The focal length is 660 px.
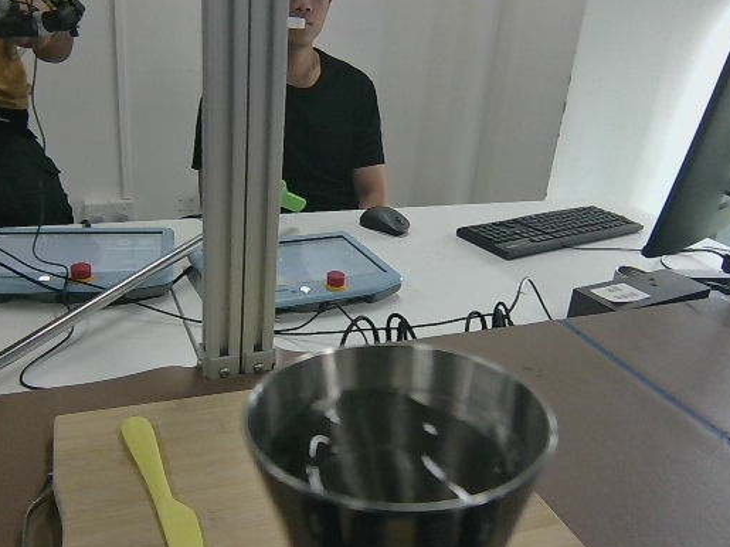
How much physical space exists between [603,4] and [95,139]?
177.7 centimetres

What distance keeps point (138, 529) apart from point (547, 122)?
2.191 metres

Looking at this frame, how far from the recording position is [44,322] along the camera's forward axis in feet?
2.801

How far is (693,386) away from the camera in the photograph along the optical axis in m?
0.698

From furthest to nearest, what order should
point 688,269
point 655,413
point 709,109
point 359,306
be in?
point 688,269
point 359,306
point 709,109
point 655,413

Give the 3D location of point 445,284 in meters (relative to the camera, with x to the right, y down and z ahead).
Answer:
(0.135, 0.018, 1.116)

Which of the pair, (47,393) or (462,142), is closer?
(47,393)

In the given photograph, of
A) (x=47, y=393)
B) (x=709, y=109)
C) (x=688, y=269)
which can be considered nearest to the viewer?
(x=47, y=393)

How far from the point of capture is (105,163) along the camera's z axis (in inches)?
91.33

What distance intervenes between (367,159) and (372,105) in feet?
0.430

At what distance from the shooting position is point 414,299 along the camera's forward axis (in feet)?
3.424

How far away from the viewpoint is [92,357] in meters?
0.793

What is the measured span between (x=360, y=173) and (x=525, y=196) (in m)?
1.037

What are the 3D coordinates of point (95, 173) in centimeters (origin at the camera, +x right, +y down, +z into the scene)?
(-96.7, -35.9, 231.8)

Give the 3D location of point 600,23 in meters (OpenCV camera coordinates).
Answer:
(0.777, -0.828, 2.204)

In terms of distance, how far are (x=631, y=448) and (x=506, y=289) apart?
0.550m

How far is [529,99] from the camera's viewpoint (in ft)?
7.831

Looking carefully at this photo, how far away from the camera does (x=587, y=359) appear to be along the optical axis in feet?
2.366

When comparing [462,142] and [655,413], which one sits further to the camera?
[462,142]

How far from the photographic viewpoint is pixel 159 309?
0.925m

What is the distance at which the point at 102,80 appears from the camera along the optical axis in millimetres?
2205

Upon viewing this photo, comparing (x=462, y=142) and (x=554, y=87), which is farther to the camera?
(x=462, y=142)

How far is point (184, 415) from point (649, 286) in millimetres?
774
